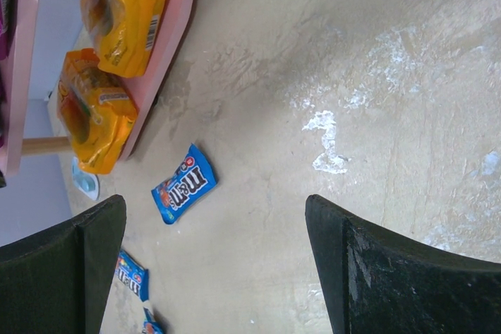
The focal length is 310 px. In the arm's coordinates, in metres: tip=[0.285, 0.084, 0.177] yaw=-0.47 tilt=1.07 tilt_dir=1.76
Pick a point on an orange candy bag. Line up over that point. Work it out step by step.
Orange candy bag: pixel (95, 104)
Going straight down, the gripper lands at: (362, 169)
Offset right in the picture ≈ -0.343 m
Offset up in the picture ≈ 0.070 m
Picture right, in the arm's axes = (cos(yaw), sin(yaw)) = (cos(-0.47), sin(-0.47)) = (0.892, -0.453)
Picture up, in the arm's axes = (-sin(yaw), cos(yaw)) = (0.453, 0.892)
Move = offset right × picture right + offset up × picture up = -0.343 × (0.892, -0.453) + 0.070 × (0.453, 0.892) = (-0.274, 0.218) m
New position = tip + move = (0.285, 0.084) + (-0.274, 0.218) = (0.011, 0.302) m
Distance to move = √((-0.274)² + 0.218²) = 0.350 m
Already lined up (within 0.02 m)? 0.350 ≥ 0.02, so no
